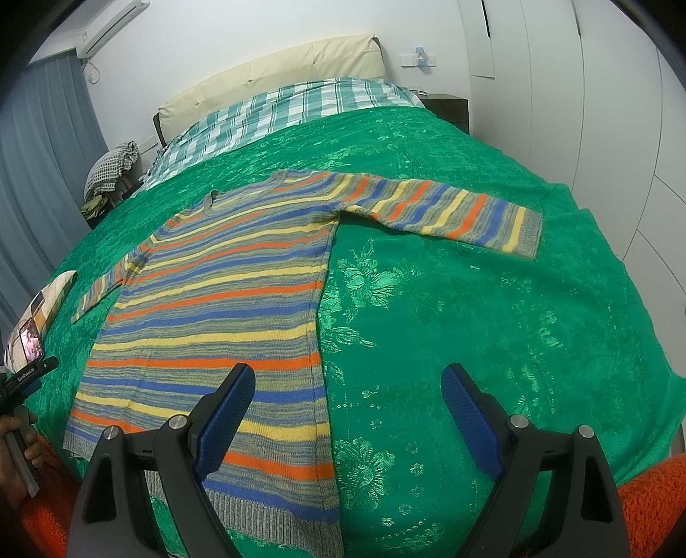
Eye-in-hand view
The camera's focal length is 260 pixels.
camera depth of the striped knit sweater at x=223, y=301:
10 inches
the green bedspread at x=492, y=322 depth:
8 inches
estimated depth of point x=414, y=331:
8 inches
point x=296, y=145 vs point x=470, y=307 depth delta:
18 inches
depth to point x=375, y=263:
10 inches
